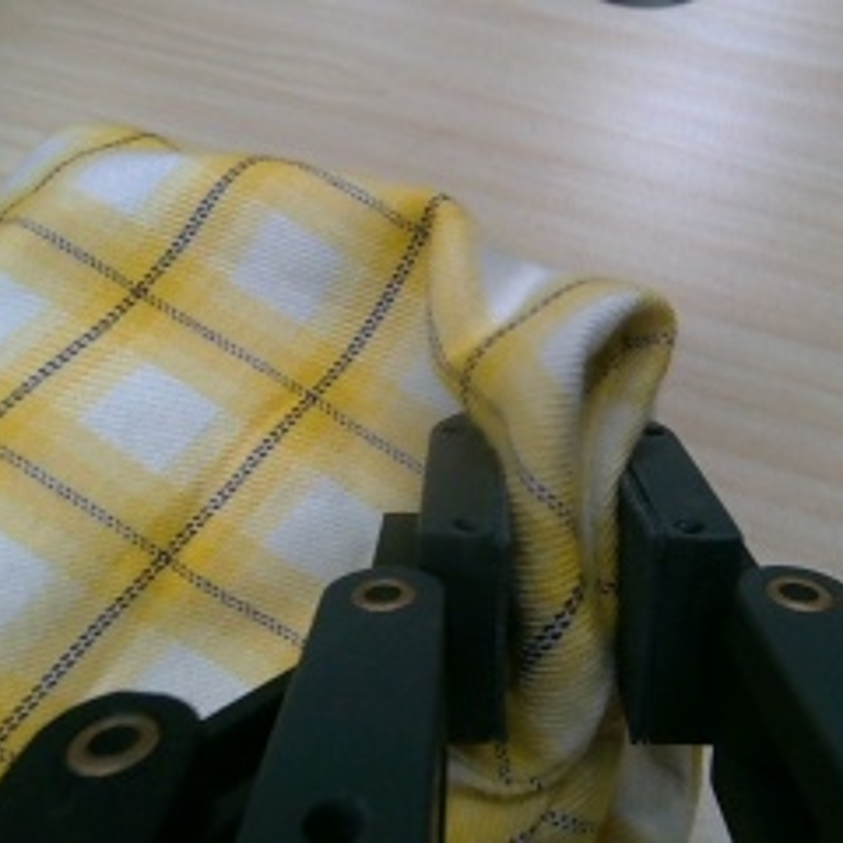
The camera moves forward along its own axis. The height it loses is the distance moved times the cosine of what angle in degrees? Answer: 32 degrees
